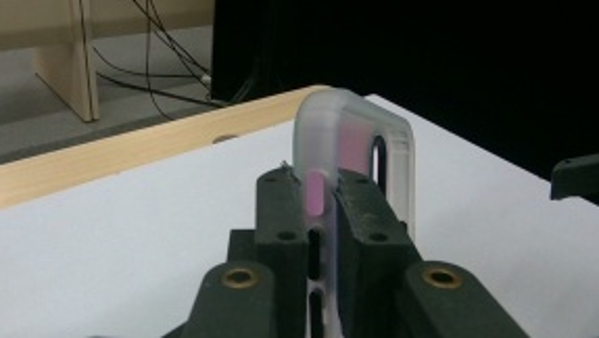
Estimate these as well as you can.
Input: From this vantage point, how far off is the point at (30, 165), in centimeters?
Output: 44.6 centimeters from the camera.
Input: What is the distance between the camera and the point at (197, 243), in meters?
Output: It's about 0.364 meters away.
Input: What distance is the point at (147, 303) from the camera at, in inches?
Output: About 12.1 inches from the camera.
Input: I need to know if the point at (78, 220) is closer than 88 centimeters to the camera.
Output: yes
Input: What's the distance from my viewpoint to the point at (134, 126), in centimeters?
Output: Somewhere near 172.8 centimeters.
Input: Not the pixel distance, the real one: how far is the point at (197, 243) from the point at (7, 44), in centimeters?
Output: 141.8 centimeters or so.
